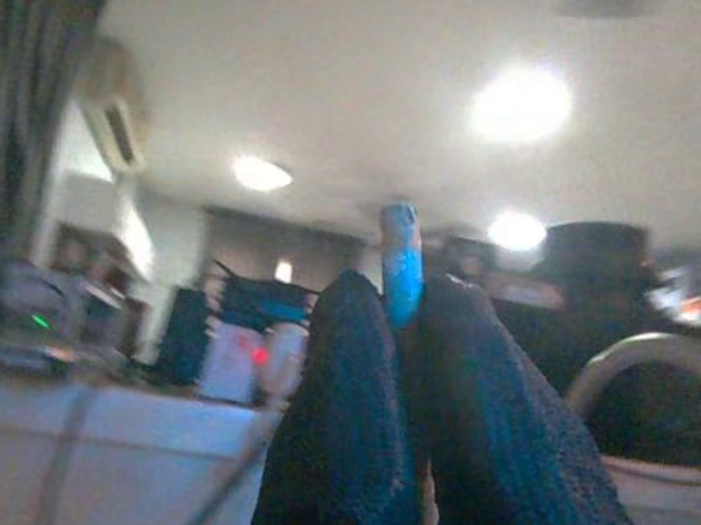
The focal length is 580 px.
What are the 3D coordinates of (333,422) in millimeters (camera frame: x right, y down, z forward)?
(-2, 18, 64)

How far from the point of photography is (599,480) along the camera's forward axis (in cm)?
6.1

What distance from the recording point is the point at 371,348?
0.241 feet

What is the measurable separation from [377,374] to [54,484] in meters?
0.422

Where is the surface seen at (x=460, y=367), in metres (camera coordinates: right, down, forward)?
(0.013, 0.013, 0.069)

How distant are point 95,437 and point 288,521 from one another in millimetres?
393

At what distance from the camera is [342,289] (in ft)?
0.287

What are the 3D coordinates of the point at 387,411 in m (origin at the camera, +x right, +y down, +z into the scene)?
(0.004, 0.017, 0.065)

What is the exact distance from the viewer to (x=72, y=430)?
0.395 m

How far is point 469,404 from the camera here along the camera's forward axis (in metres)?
0.065

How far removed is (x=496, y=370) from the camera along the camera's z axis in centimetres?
6.6

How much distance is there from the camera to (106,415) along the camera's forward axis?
398mm

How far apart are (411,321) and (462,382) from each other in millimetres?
19

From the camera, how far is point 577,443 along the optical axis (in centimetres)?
6.3

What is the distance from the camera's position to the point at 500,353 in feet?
0.225
